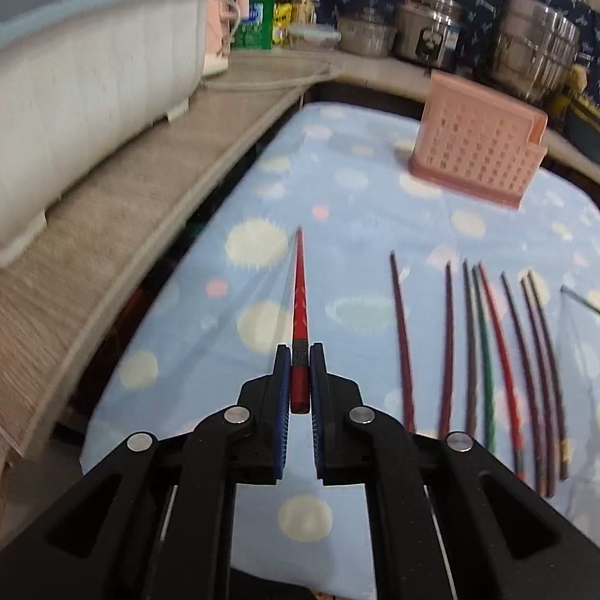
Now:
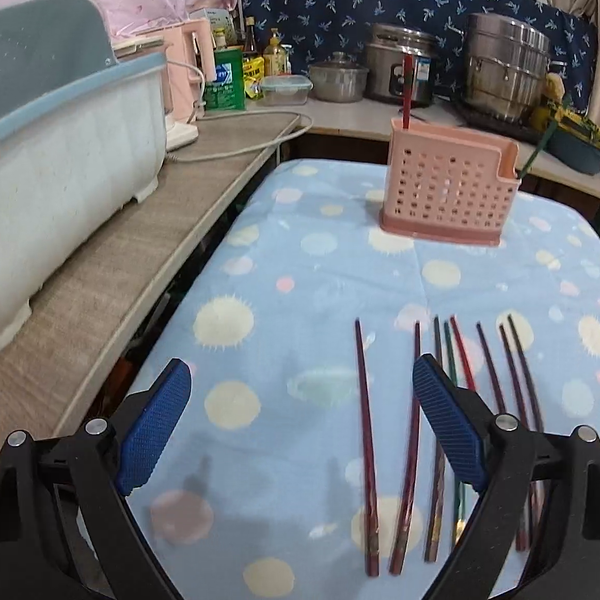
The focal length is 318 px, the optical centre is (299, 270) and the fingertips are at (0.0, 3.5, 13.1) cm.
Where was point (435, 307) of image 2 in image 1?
[464, 252]
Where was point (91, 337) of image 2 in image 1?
[117, 246]
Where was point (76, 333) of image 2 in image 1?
[100, 242]
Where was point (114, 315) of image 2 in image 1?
[146, 222]
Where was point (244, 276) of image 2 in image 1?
[278, 201]
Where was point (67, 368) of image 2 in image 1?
[88, 278]
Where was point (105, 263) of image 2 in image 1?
[134, 174]
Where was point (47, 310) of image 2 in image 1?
[66, 220]
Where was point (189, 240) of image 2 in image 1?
[227, 157]
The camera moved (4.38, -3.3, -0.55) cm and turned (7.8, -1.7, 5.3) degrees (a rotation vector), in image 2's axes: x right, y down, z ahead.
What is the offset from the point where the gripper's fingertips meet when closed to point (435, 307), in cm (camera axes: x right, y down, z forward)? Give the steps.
Same point in image 1: (464, 252)
Lens distortion: too large to triangulate
Estimated depth ≈ 31.7 cm
Right of the camera ≈ 14.5 cm
Down from the camera ≈ 4.0 cm
From the fingertips = (right, down, depth) - fingertips = (14.5, 4.0, 31.7) - (0.0, 3.5, 13.1) = (14.5, 0.5, 18.6) cm
Between the fingers? no
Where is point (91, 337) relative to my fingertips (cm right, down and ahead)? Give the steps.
Same point in image 1: (117, 246)
Lens distortion: too large to triangulate
Estimated depth ≈ 21.6 cm
Right of the camera ≈ -17.1 cm
Down from the camera ≈ 5.6 cm
From the fingertips = (right, down, depth) - fingertips = (-17.1, 5.6, 21.6) - (0.0, 3.5, 13.1) = (-17.1, 2.1, 8.5) cm
Between the fingers? no
